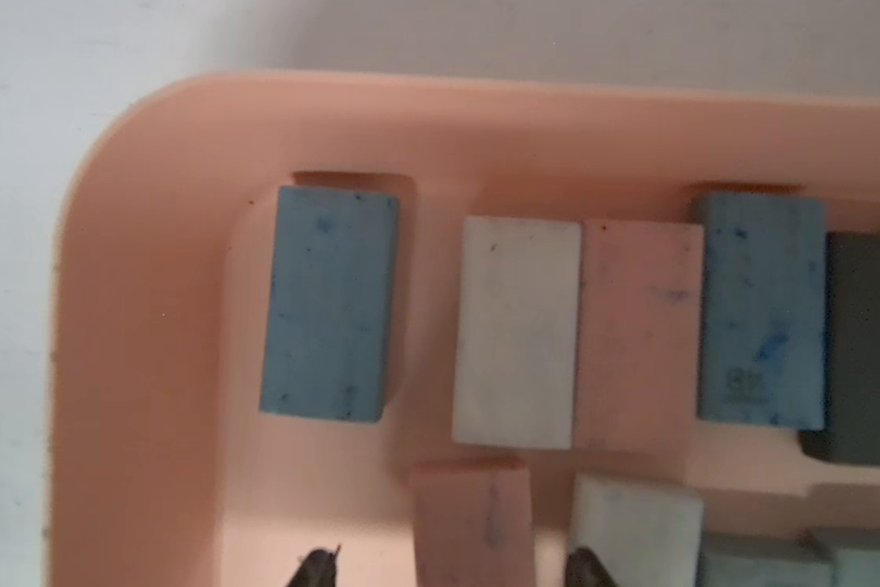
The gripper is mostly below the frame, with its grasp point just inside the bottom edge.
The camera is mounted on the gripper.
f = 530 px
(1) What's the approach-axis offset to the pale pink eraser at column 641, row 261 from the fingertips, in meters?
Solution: Roughly 0.038 meters.
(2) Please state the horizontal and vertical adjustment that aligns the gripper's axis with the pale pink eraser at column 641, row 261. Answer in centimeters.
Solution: Shift 3.9 centimeters to the right and 4.1 centimeters up.
